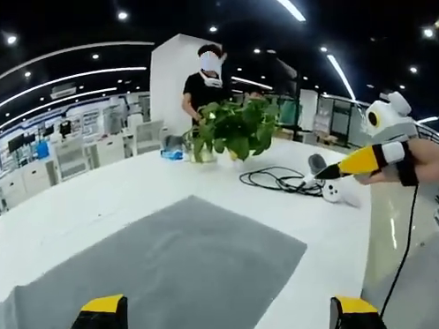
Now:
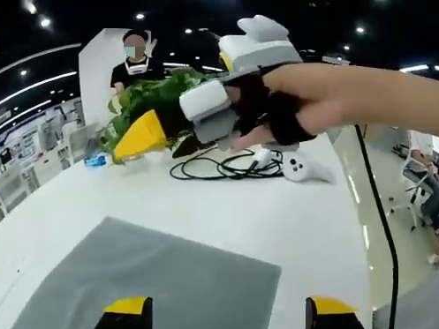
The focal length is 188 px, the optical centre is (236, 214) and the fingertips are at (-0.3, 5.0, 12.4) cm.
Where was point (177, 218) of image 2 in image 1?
[245, 206]
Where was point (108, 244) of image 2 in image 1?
[192, 211]
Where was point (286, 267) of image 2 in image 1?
[312, 247]
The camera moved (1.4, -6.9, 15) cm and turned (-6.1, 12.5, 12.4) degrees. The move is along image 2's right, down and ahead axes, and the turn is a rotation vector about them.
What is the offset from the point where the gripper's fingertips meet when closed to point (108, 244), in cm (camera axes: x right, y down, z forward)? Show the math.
Same point in image 1: (192, 211)
Lens distortion: too large to triangulate
Depth ≈ 25.9 cm
Right of the camera ≈ -21.6 cm
Down from the camera ≈ 5.1 cm
From the fingertips = (right, down, depth) − fingertips = (-21.6, 5.1, 25.9) − (-0.3, 5.0, 12.4) = (-21.3, 0.1, 13.5) cm
Between the fingers? no
